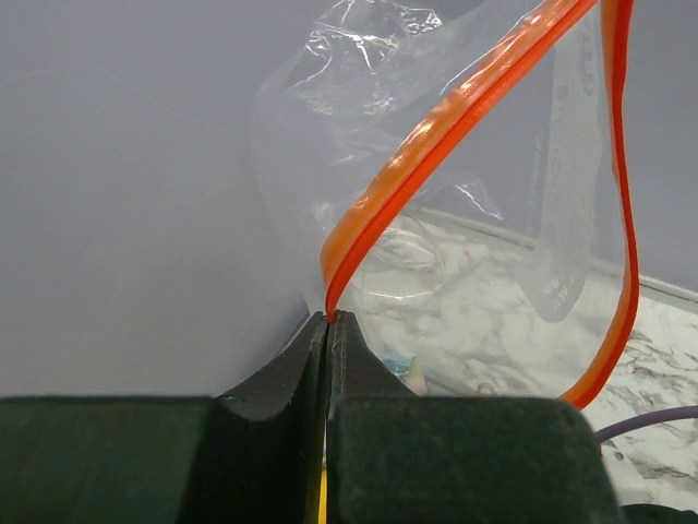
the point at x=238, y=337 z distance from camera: 57.3 cm
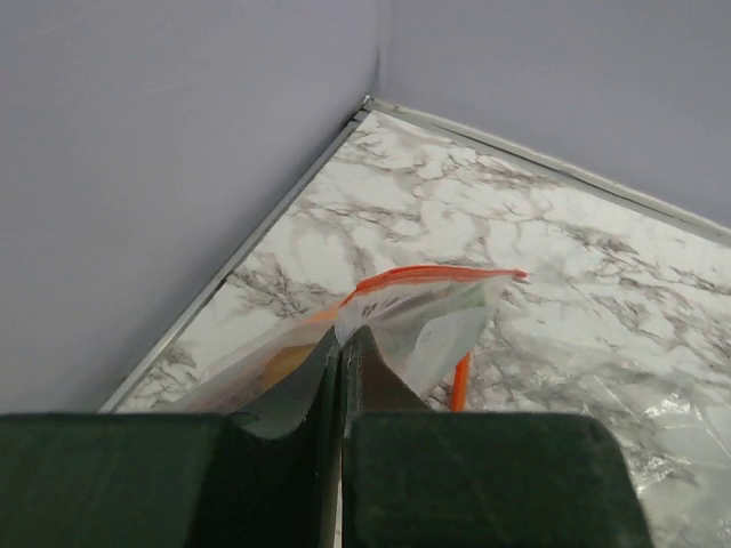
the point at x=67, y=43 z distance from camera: 30.6 cm
